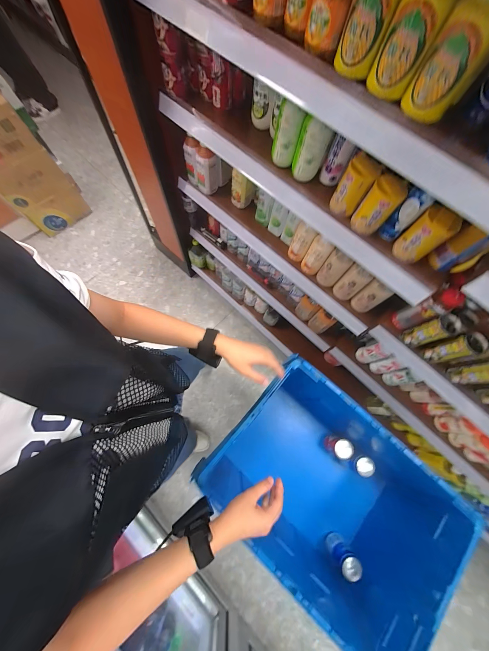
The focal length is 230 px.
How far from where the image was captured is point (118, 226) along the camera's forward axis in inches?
63.19

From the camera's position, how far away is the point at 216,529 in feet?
1.19

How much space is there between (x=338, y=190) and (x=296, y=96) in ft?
0.61

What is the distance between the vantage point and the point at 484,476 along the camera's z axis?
82.8 cm

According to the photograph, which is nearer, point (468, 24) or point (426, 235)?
point (468, 24)

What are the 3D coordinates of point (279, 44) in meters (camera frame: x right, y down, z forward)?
(0.058, -0.468, 0.375)

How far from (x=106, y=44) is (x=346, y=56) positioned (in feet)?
2.04

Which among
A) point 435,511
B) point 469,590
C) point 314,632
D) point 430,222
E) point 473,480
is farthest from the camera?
point 469,590

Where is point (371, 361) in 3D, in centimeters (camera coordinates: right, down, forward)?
(49.3, 13.9, 87.9)

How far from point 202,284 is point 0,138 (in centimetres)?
115.9

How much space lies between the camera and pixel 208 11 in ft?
1.34

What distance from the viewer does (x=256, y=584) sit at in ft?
3.33

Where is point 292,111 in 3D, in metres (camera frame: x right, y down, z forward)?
(0.095, -0.424, 0.447)

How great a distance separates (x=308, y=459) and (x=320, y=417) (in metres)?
0.19

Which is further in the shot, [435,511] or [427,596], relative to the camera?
[435,511]

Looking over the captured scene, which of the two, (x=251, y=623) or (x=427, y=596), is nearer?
(x=427, y=596)

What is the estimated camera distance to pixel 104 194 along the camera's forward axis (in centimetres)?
168.0

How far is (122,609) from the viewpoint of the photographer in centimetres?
27.8

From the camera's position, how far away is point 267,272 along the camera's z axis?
994 millimetres

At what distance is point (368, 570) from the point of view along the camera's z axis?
638 mm

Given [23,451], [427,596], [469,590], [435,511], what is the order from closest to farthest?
[23,451], [427,596], [435,511], [469,590]

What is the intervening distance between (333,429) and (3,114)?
6.511ft

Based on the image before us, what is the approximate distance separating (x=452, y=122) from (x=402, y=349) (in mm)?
539
